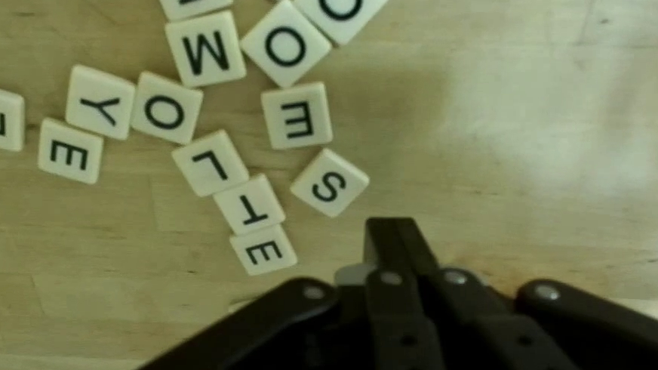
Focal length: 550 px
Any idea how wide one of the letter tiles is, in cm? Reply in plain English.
Close to 1.9 centimeters.
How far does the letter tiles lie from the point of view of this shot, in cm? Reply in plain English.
Roughly 16.4 centimeters from the viewpoint.
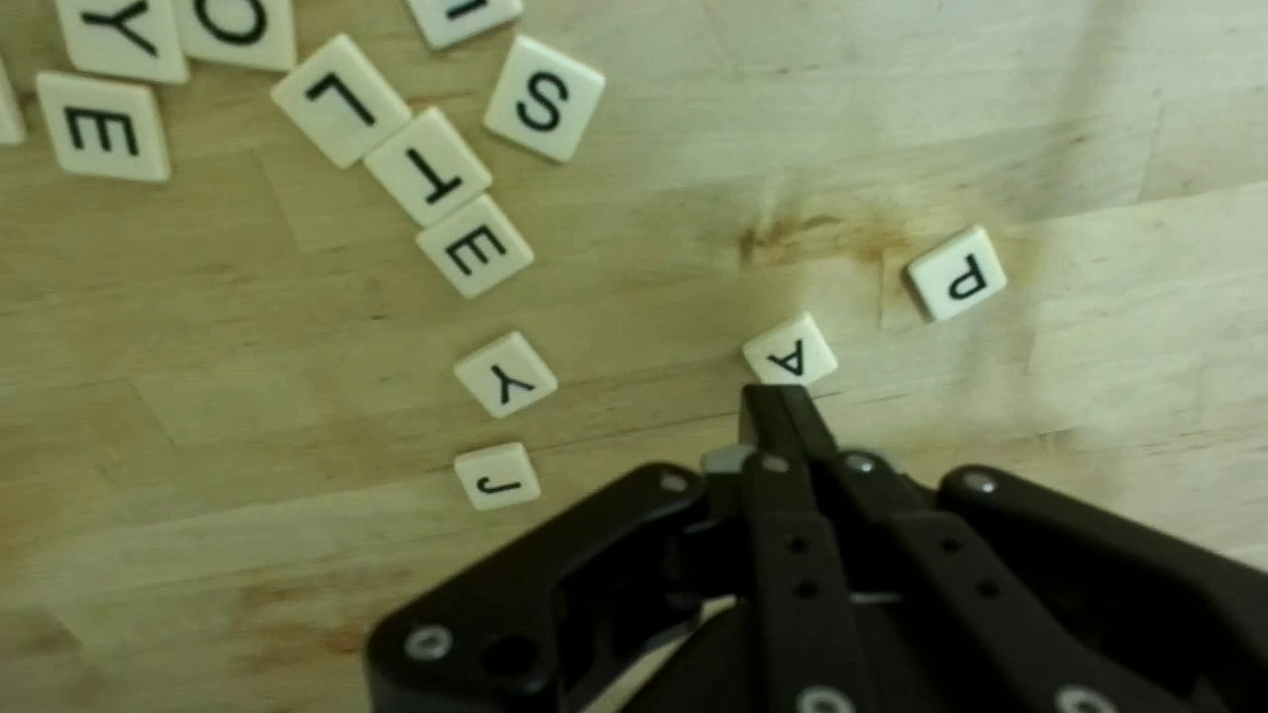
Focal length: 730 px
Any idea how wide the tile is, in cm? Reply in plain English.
Close to 2.0 centimeters.
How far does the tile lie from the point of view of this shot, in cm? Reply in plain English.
Roughly 18.5 centimeters from the viewpoint.
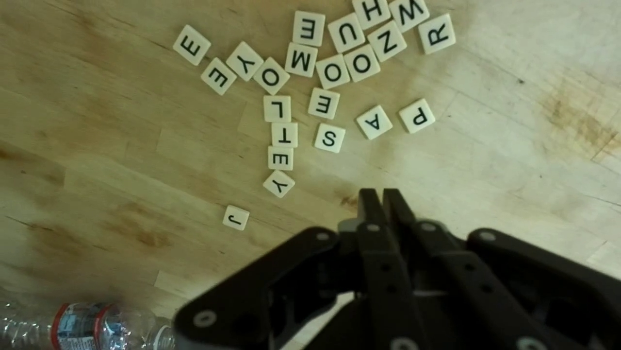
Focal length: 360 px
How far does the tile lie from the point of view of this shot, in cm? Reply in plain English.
Roughly 24.6 centimeters from the viewpoint.
